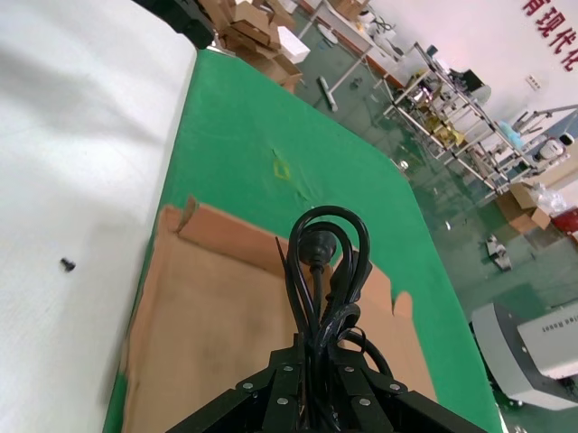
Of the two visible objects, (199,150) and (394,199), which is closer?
(199,150)

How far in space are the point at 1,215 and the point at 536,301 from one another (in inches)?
167.71

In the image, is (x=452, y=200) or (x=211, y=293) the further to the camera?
(x=452, y=200)

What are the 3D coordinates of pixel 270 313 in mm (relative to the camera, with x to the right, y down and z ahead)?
(-23, 106, 395)

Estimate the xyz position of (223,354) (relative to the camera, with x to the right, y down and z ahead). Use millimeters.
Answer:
(-63, 128, 331)

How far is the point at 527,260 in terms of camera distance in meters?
4.169

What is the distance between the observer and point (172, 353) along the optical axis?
301 millimetres

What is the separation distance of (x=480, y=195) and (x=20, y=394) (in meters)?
5.191

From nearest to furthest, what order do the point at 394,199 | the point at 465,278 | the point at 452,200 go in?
the point at 394,199, the point at 465,278, the point at 452,200

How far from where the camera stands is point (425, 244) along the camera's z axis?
76.0 centimetres

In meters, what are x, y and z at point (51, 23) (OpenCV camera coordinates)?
(-0.312, -0.254, 0.456)

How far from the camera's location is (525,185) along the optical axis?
15.890ft

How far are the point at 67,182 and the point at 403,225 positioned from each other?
0.609m

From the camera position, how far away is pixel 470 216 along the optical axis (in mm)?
3889

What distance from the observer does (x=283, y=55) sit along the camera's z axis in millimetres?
1654

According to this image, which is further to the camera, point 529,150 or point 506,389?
point 529,150

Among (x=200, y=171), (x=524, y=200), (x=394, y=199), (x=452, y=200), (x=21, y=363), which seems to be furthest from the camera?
(x=524, y=200)

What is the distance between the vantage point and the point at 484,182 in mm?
5092

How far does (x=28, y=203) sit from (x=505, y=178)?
5.764m

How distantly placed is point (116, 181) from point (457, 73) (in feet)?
14.808

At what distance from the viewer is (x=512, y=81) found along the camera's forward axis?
480.5 cm

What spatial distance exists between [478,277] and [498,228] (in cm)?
157.5

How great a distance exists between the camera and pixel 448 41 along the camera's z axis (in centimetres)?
451.8
